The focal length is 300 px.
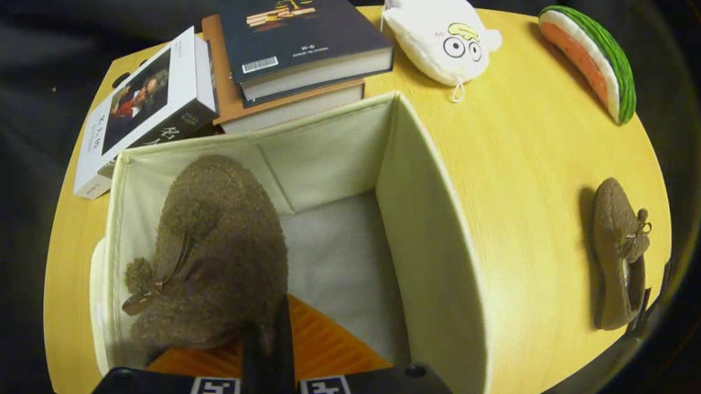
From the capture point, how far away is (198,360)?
8.0cm

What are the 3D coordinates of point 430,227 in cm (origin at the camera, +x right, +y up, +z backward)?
(5.2, -2.2, -18.9)

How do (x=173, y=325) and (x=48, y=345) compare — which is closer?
(x=173, y=325)

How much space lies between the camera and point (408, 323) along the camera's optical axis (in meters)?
0.270

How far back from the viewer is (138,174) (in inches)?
7.14

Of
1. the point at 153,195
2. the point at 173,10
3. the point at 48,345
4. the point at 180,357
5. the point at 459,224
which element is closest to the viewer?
the point at 180,357

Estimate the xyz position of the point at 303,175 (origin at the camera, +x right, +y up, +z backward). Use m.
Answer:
(-0.039, 0.021, -0.249)

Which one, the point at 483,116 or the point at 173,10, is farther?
the point at 173,10

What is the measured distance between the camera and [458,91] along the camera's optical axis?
397mm

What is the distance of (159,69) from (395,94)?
330mm

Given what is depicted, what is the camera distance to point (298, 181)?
25.8 centimetres

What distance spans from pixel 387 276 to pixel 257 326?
21.0cm

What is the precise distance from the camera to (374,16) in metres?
0.482

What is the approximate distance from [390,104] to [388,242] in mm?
173

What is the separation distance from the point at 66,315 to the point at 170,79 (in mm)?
443

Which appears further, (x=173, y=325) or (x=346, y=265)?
(x=346, y=265)

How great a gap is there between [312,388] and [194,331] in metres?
0.053

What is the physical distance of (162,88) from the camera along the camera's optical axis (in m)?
0.290

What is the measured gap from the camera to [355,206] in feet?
1.062

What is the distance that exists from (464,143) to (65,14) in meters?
0.830

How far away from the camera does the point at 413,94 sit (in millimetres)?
395

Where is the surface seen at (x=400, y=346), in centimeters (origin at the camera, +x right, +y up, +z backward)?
(6.1, -17.2, -26.9)

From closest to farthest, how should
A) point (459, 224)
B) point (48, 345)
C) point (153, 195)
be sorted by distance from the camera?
1. point (459, 224)
2. point (153, 195)
3. point (48, 345)
